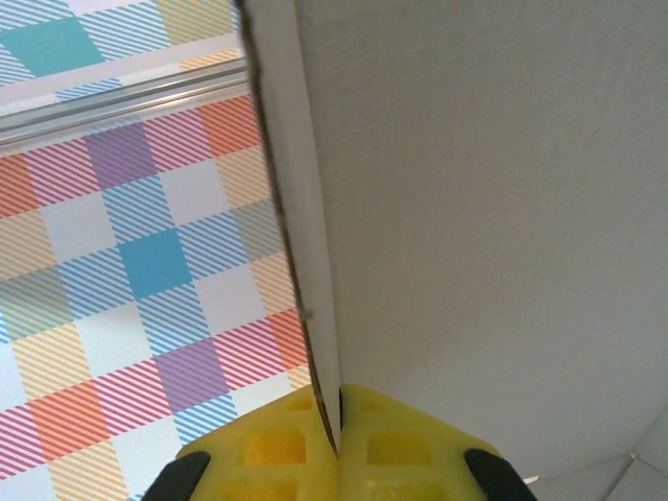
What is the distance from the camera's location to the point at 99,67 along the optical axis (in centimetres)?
55.3

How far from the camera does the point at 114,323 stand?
1.959 feet

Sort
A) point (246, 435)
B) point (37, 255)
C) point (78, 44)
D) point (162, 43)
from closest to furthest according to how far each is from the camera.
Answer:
point (246, 435), point (78, 44), point (162, 43), point (37, 255)

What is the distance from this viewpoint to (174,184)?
2.074ft

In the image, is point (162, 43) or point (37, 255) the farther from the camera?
point (37, 255)

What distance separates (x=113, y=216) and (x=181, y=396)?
28.6 centimetres

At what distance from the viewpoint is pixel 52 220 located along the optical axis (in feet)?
1.97

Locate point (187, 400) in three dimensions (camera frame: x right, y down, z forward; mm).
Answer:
(-208, 218, 599)

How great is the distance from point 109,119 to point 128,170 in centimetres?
8.4

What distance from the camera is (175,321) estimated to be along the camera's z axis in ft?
2.00

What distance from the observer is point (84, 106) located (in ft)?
1.98

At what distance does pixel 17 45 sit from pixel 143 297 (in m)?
0.35

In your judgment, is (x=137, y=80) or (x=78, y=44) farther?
(x=137, y=80)

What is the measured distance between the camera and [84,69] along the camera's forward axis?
0.55 m

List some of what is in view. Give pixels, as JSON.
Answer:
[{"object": "box wall", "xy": [318, 283]}]

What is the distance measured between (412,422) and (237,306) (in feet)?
1.89

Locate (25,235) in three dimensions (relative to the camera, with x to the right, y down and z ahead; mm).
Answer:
(-444, -24, 593)

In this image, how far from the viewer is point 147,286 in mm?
609
